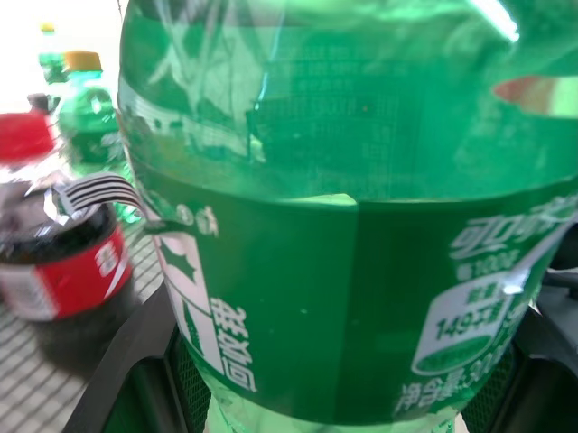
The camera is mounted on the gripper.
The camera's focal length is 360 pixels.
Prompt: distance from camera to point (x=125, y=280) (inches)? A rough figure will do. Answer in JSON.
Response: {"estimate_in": 8}

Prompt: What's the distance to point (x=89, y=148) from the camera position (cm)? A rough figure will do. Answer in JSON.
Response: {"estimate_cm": 31}

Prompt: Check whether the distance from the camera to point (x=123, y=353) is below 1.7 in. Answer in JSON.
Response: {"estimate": false}

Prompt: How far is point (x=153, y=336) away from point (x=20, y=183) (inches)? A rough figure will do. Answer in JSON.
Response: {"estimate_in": 6}

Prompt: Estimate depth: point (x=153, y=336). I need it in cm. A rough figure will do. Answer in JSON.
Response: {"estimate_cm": 6}

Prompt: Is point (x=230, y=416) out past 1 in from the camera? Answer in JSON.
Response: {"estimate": true}

